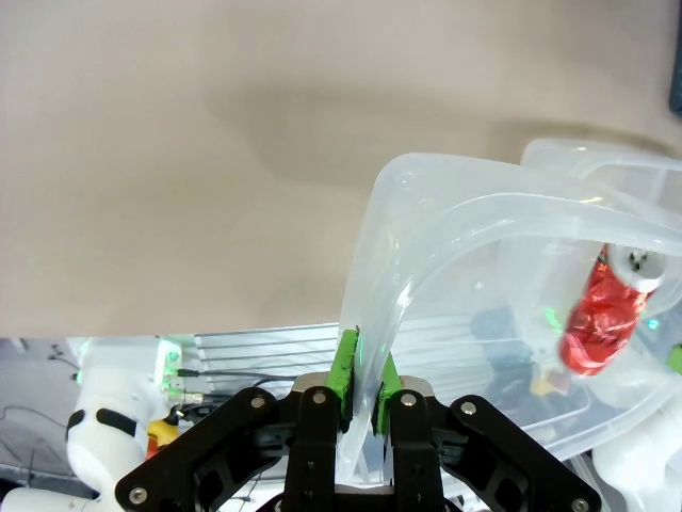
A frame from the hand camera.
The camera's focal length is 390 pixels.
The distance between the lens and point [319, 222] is 35.2 cm.
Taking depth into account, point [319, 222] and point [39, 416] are 239.8 cm apart.
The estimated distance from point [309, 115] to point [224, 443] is 26.1 cm.
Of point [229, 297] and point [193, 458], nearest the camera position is point [193, 458].
